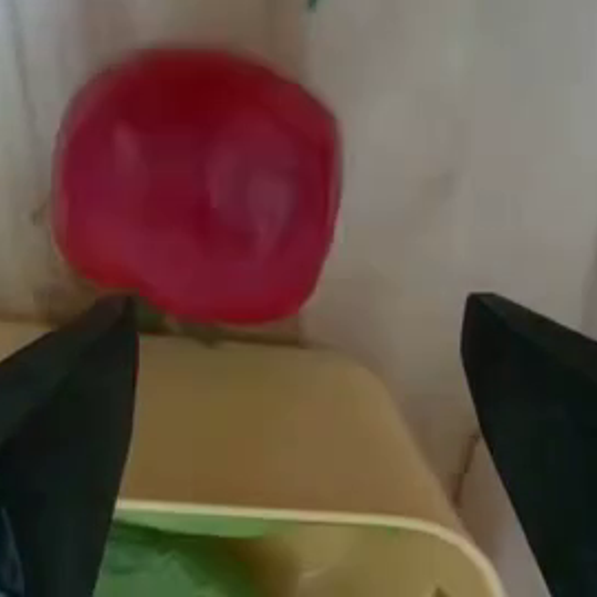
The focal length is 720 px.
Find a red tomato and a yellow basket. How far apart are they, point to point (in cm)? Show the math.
Red tomato: pixel (200, 144), depth: about 15.7 cm
Yellow basket: pixel (275, 449), depth: about 17.2 cm
Offset in the image plane: about 7.4 cm
Depth offset = 17.2 - 15.7 = 1.5 cm
Straight-line distance = sqrt(offset in the image plane^2 + depth offset^2) = sqrt(7.4^2 + 1.5^2) = 7.6 cm
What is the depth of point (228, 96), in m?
0.161
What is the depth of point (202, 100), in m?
0.160
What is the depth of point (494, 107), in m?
0.198
